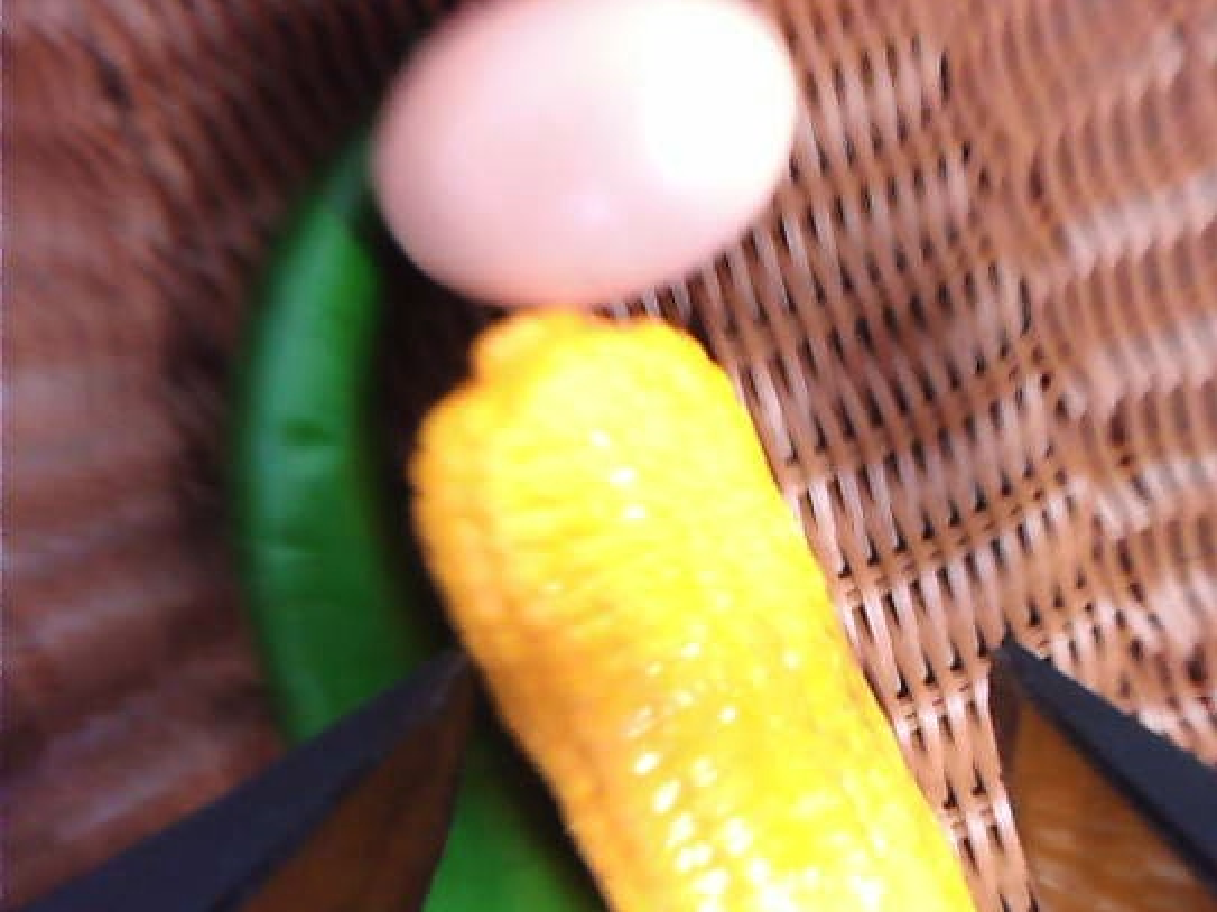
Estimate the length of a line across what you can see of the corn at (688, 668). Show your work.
True size ≈ 4.3 cm
Endpoints: (525, 746), (827, 604)
Size in the image = √((827 − 525)² + (746 − 604)²) = 334 px
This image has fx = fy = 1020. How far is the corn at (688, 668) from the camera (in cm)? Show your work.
Distance from the camera = focal length × true size / size in the image = 1020 × 4.3 / 334 = 13.1 cm
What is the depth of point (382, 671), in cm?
14.0
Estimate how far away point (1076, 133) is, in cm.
17.6
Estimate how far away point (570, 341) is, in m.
0.133
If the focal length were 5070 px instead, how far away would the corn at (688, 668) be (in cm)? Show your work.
Distance from the camera = focal length × true size / size in the image = 5070 × 4.3 / 334 = 65.3 cm
